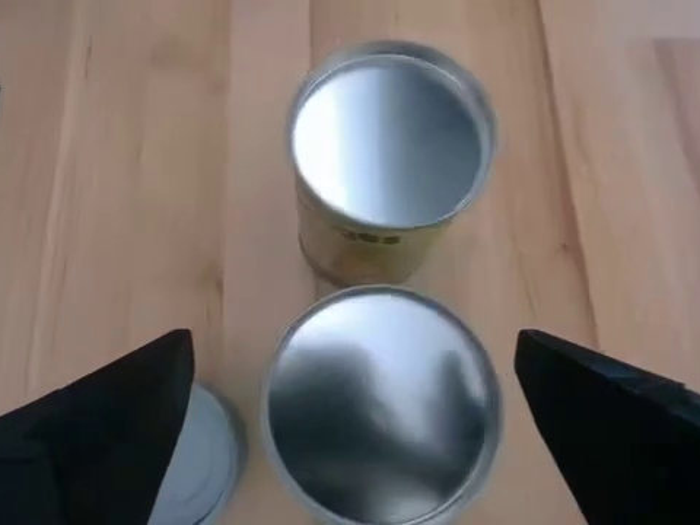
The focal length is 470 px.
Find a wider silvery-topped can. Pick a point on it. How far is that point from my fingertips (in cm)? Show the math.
Where the fingertips would meet: pixel (364, 347), depth ≈ 10.9 cm
Wider silvery-topped can: pixel (394, 118), depth ≈ 15.2 cm
Forward = object depth - fingertip depth = 15.2 - 10.9 = 4.3 cm
Right of the fingertips ≈ 1.4 cm
Down from the fingertips ≈ -6.6 cm
Distance = sqrt(forward^2 + right^2 + down^2) = sqrt(4.3^2 + 1.4^2 + (-6.6)^2) = 8.0 cm
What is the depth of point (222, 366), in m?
0.227
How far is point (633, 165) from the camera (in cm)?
25.4
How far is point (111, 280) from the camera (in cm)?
23.8
